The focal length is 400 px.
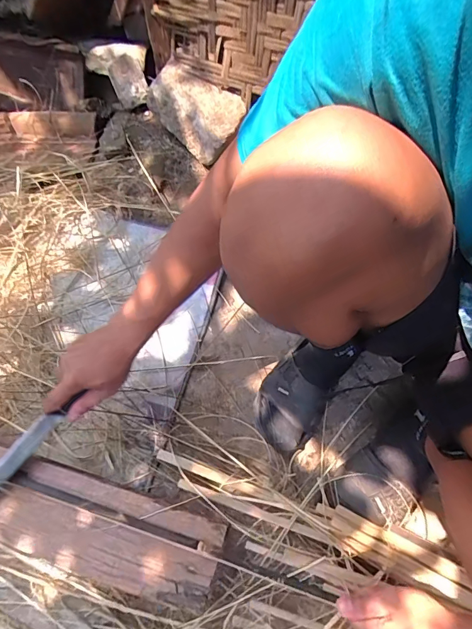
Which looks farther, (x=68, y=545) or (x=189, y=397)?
(x=189, y=397)

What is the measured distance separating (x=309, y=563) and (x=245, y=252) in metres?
0.474

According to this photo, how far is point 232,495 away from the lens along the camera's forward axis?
570 mm

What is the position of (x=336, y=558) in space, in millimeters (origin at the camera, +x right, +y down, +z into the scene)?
(133, 324, 524)

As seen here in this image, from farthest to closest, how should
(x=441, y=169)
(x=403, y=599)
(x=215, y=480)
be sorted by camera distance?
(x=215, y=480), (x=403, y=599), (x=441, y=169)

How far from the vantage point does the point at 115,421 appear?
0.657 meters

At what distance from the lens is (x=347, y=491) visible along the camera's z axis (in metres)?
0.559

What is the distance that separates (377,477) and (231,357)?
0.300m

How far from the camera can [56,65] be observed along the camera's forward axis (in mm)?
963

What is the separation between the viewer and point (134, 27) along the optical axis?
991 mm

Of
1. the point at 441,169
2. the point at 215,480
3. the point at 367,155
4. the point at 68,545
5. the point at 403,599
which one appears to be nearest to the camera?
the point at 367,155

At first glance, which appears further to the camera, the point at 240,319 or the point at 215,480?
the point at 240,319

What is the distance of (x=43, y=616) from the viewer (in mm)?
550

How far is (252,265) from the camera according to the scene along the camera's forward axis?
0.228m

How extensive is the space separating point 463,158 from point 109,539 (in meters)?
0.552

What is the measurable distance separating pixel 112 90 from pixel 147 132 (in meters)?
0.175

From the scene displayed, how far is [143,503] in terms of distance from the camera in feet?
1.714

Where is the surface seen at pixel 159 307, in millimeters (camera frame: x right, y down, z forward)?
(-94, -8, 488)

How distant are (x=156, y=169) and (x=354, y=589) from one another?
2.716 ft

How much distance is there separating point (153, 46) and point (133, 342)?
2.454ft

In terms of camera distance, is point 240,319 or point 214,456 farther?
point 240,319

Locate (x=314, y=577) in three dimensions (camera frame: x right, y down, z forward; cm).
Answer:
(10.5, 35.2, 53.0)

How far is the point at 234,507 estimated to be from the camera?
22.09 inches
